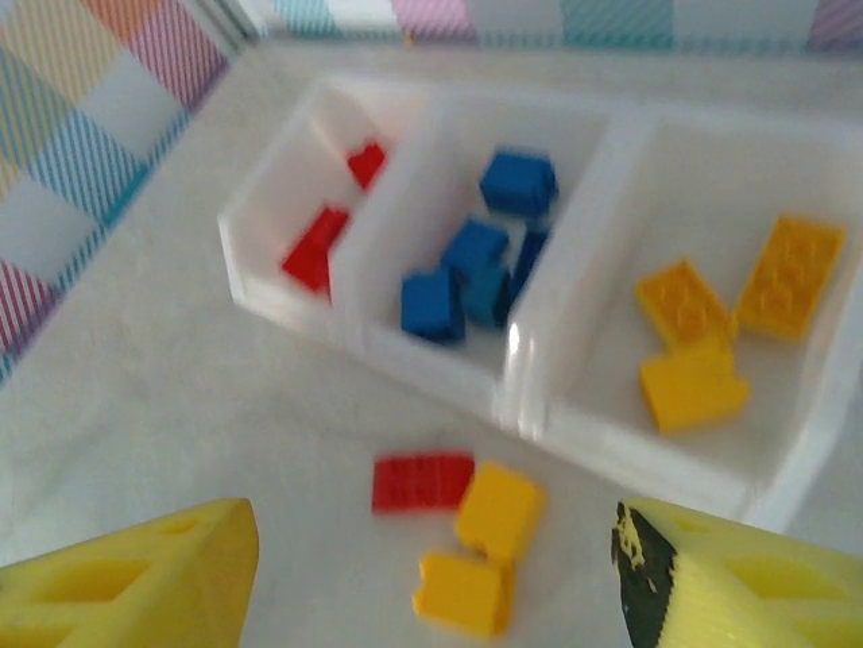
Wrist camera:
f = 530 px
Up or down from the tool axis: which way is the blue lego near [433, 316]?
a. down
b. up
a. down
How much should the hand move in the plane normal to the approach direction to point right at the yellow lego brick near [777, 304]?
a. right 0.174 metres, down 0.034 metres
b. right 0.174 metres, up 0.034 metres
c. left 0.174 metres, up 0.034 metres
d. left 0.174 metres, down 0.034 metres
a. right 0.174 metres, down 0.034 metres
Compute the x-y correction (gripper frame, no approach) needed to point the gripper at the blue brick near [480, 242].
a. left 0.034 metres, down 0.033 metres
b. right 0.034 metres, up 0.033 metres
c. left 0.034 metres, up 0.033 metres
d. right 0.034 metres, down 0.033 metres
d. right 0.034 metres, down 0.033 metres
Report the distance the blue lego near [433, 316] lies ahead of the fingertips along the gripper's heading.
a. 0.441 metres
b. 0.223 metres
b. 0.223 metres
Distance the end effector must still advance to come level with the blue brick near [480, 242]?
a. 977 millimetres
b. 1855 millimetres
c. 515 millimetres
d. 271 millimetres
d. 271 millimetres
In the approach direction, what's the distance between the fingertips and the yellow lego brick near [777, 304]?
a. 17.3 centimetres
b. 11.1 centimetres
a. 17.3 centimetres
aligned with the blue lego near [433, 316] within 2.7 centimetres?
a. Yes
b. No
b. No
